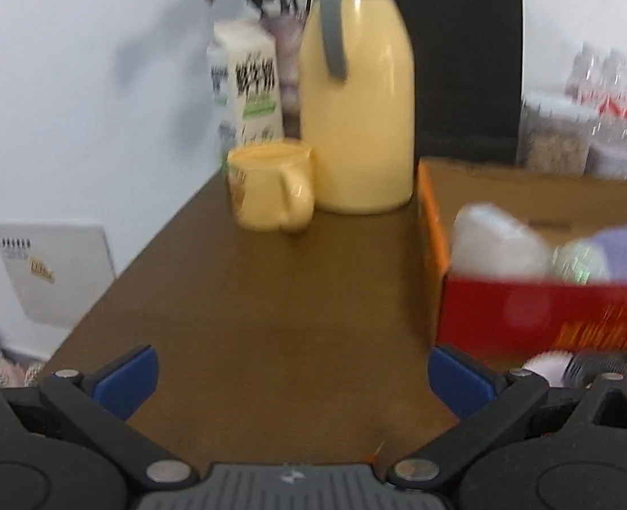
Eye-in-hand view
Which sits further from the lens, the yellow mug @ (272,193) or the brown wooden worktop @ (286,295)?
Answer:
the yellow mug
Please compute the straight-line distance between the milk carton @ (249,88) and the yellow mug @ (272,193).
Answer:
6.9 inches
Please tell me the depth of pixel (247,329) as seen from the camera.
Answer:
12.5 inches
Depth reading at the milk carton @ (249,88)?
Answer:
20.2 inches
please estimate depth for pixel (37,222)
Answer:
34.9 inches
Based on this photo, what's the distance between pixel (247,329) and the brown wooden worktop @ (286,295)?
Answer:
2.0 inches
